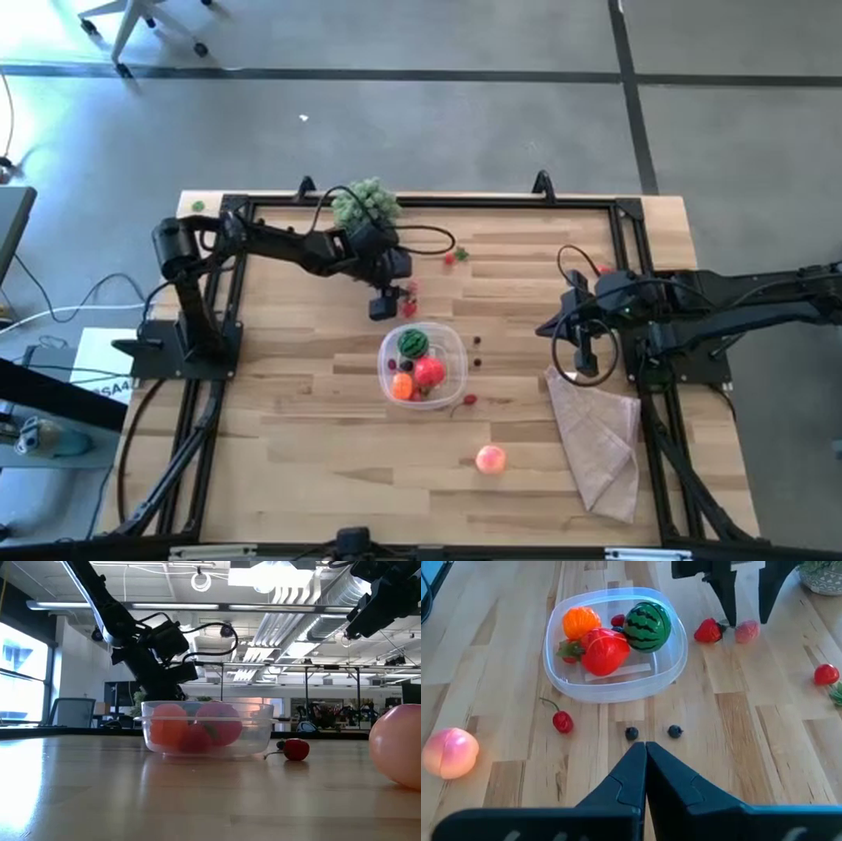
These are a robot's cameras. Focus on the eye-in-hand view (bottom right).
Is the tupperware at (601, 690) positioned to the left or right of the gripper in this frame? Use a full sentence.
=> The tupperware at (601, 690) is positioned to the gripper's left.
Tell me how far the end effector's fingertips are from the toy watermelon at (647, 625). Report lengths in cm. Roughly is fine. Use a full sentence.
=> Distance from the claw tips to the toy watermelon at (647, 625) is estimated at 24 cm.
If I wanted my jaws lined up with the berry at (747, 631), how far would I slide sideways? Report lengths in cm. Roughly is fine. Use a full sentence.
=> The lateral move that lines the hand up with the berry at (747, 631) is 16 cm right.
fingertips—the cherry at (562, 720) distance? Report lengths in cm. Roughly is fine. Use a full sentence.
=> The gap between the jaw tips and the cherry at (562, 720) is about 21 cm.
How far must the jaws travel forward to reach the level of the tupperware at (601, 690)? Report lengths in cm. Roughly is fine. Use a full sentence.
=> Counting only the direction the gripper points, the tupperware at (601, 690) is ahead of the jaw tips by 21 cm.
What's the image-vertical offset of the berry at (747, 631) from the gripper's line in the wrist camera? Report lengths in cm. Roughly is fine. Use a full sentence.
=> In the gripper's frame, the berry at (747, 631) sits relative to its pointing line, up or down, at 3 cm up.
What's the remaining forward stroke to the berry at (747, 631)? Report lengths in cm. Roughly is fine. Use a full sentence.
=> The approach-axis offset between the TCP and the berry at (747, 631) is 28 cm.
